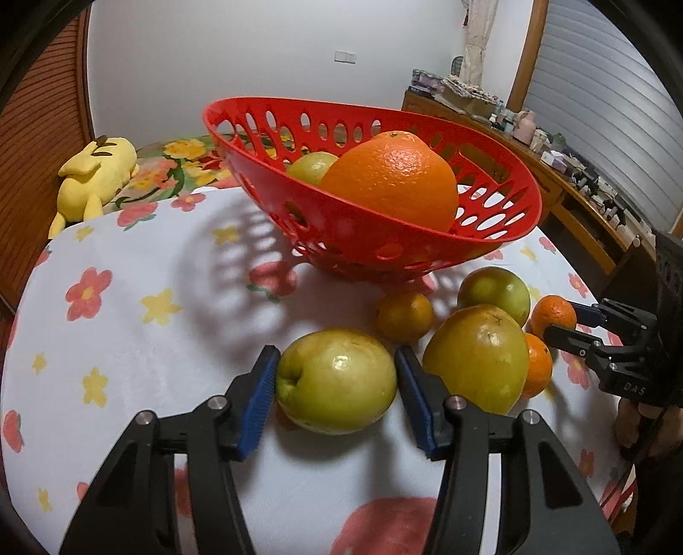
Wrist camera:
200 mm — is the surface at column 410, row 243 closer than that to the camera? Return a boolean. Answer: True
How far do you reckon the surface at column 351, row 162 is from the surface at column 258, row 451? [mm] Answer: 156
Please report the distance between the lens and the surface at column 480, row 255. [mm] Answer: 114
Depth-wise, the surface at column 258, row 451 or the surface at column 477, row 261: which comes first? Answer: surface at column 258, row 451
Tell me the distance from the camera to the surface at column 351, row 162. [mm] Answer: 128
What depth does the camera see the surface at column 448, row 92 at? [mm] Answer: 1355
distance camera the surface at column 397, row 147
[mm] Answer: 127
